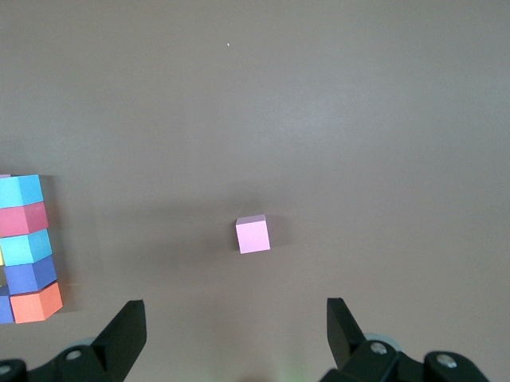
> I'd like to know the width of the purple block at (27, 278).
Around 2.2 inches
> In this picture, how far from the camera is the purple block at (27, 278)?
Around 24.8 inches
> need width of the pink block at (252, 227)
Around 2.3 inches
